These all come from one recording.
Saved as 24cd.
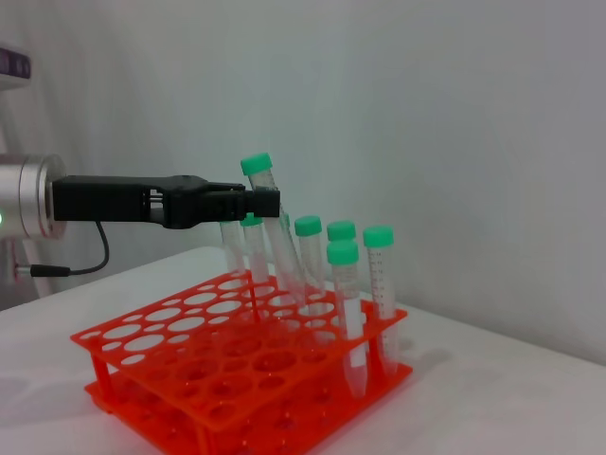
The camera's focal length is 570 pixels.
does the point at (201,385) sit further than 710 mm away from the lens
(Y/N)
N
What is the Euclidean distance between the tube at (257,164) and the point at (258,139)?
295 mm
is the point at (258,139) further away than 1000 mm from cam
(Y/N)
N
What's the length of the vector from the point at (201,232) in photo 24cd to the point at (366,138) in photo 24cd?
367 mm
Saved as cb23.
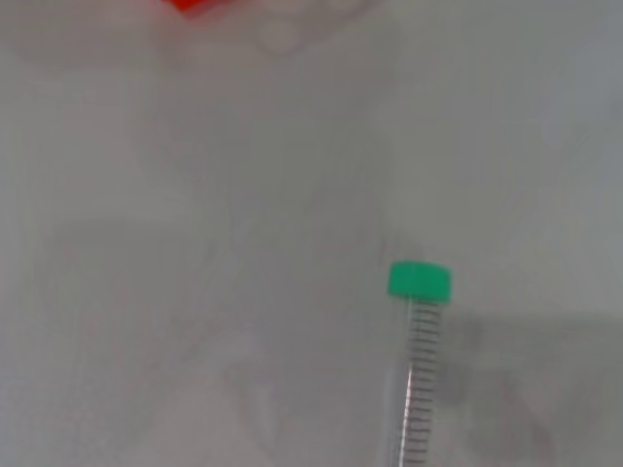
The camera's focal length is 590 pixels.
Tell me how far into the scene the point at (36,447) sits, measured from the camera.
195 mm
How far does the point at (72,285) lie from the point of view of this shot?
214 mm
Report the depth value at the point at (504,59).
275 mm
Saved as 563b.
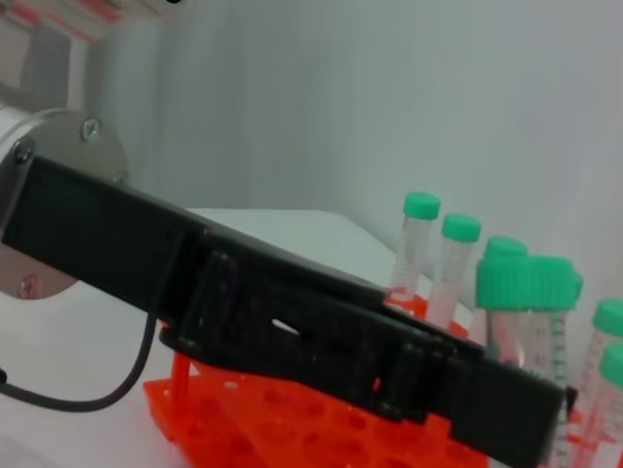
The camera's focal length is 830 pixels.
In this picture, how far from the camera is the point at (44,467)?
390 mm
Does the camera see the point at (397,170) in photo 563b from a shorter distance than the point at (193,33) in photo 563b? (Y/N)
Y
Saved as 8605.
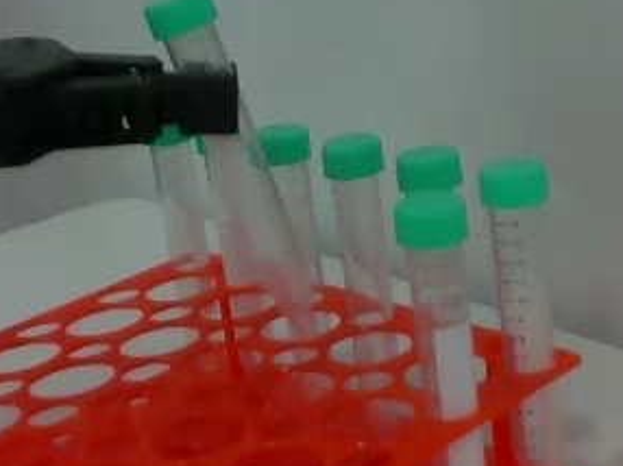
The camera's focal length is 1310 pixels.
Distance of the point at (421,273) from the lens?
381 mm
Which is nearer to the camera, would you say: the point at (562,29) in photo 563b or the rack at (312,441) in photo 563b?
The rack at (312,441) in photo 563b
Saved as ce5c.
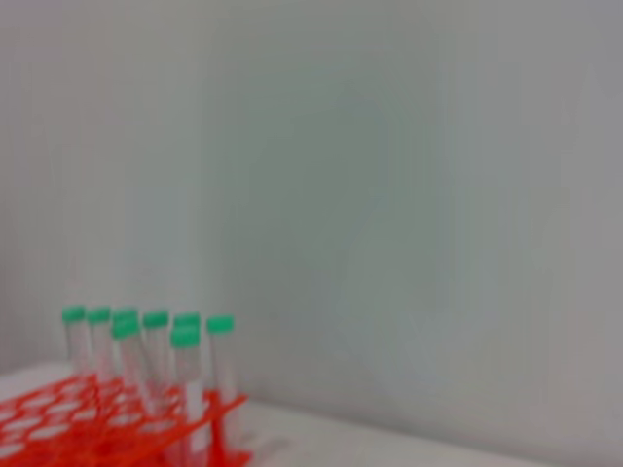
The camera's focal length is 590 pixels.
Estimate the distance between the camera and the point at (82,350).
547 mm
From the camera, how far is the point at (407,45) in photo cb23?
271 mm
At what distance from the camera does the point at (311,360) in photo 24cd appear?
377 mm
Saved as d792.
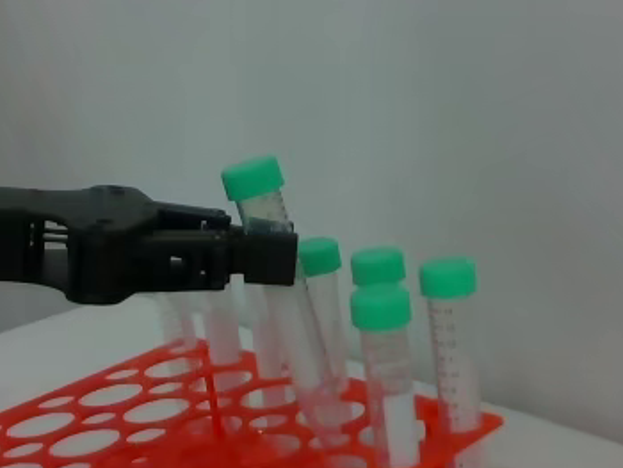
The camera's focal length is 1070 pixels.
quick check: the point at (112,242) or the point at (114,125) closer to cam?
The point at (112,242)
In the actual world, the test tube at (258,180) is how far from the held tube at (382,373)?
82 mm
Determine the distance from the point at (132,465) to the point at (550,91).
250 mm
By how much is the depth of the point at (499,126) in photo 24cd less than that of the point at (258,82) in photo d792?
198 mm
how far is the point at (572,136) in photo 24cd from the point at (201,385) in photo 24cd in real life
308 mm
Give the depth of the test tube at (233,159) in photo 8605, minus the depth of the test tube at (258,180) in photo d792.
79 mm
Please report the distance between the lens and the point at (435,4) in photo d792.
534 mm
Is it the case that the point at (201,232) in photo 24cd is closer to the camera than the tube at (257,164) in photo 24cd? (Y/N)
N
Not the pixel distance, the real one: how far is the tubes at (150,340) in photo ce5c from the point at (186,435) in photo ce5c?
100 mm
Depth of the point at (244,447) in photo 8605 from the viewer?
396 mm
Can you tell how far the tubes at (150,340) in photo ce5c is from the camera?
493 mm
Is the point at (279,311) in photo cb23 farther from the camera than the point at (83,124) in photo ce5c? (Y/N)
N
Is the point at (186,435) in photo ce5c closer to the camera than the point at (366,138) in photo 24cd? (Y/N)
Y
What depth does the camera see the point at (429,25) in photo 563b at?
679 mm
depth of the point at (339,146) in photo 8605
450 mm
